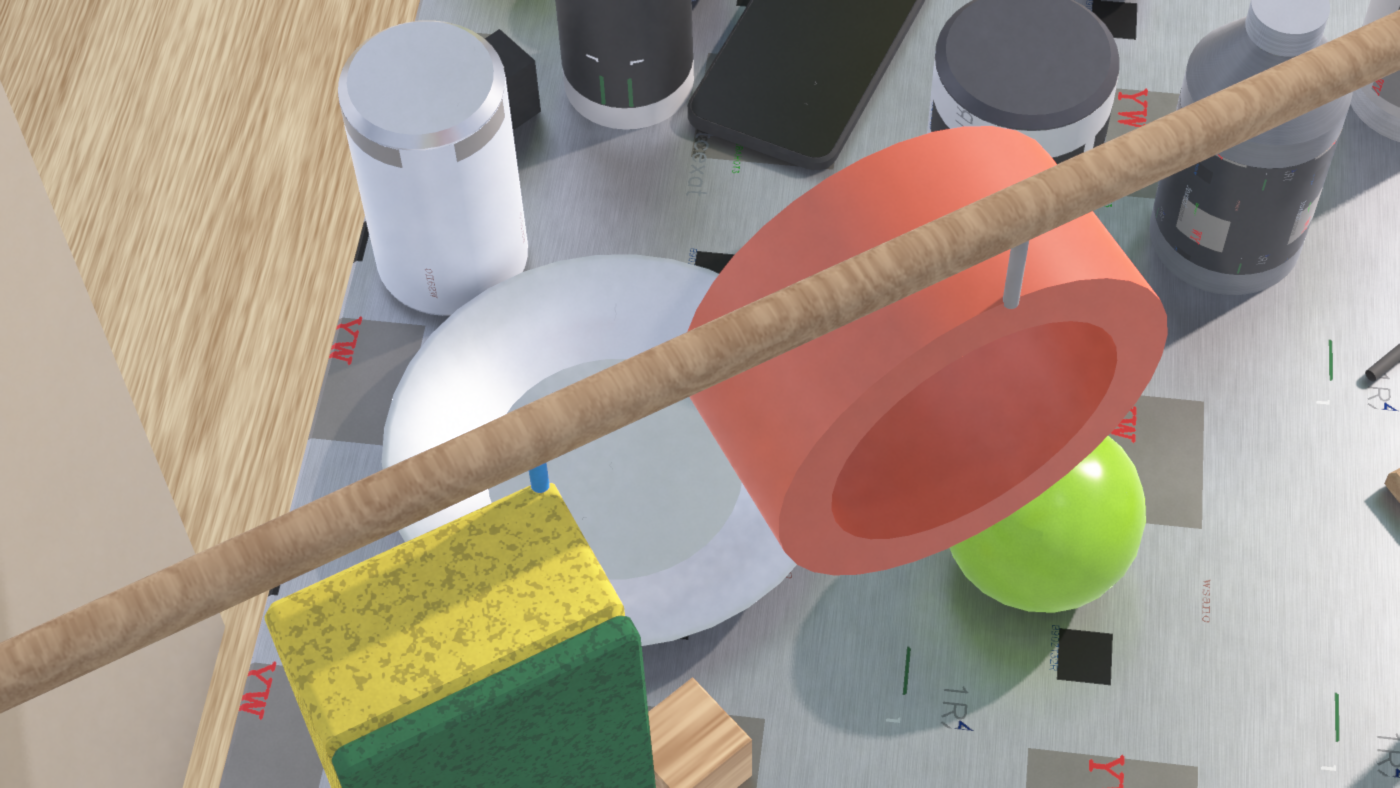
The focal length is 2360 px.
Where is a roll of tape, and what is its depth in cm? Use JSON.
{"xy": [961, 414], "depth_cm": 58.7}
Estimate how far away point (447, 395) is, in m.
0.975
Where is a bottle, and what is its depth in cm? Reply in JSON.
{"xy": [1258, 181], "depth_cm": 94.7}
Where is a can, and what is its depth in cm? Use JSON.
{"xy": [434, 162], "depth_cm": 92.2}
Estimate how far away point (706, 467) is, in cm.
96.7
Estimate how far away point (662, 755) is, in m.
0.866
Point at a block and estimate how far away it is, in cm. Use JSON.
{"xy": [697, 742], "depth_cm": 86.8}
